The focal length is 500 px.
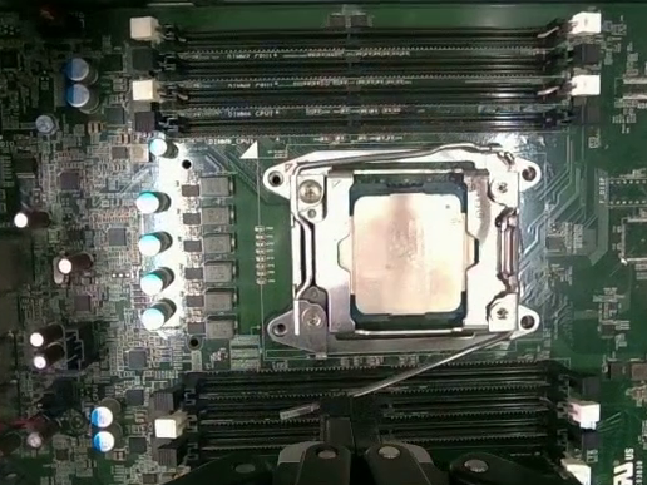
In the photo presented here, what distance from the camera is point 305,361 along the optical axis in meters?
0.191

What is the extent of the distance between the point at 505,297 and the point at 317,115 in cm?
9.8

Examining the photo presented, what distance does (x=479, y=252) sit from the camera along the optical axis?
0.183 m

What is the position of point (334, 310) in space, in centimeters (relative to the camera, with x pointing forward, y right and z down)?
(18.3, 0.4, 2.5)

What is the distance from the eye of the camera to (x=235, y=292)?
187 mm

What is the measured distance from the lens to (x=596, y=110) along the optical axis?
16.8 cm

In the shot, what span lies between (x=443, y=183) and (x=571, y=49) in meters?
0.064

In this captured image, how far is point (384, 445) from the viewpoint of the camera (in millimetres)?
119

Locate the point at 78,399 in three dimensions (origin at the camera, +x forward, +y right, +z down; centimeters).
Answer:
(19.0, -9.4, 6.0)

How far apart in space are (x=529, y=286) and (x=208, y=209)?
12.5 cm

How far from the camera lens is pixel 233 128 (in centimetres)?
18.1

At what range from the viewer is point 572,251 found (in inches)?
7.55

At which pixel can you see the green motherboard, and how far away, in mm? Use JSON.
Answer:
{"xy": [633, 171], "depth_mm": 190}

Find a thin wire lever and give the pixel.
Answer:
[445, 361]

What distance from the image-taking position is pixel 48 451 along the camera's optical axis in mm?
192

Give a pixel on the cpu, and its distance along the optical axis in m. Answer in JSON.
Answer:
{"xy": [408, 248], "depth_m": 0.181}

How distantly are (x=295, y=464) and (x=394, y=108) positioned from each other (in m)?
0.126
